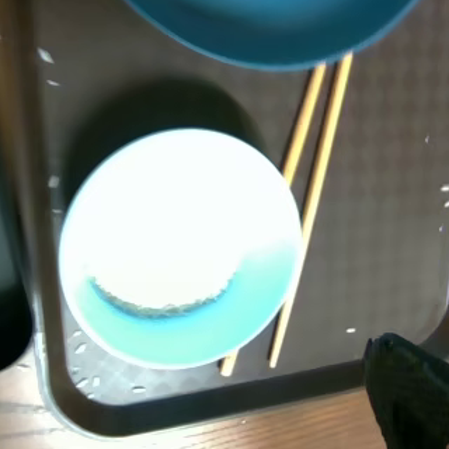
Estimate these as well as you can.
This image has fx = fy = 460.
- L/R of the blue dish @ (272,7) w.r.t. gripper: right
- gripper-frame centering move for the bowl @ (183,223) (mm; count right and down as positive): [7, 52]
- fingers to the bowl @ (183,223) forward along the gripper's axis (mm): 151
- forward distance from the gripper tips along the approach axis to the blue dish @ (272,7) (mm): 195
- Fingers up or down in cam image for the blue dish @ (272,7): up
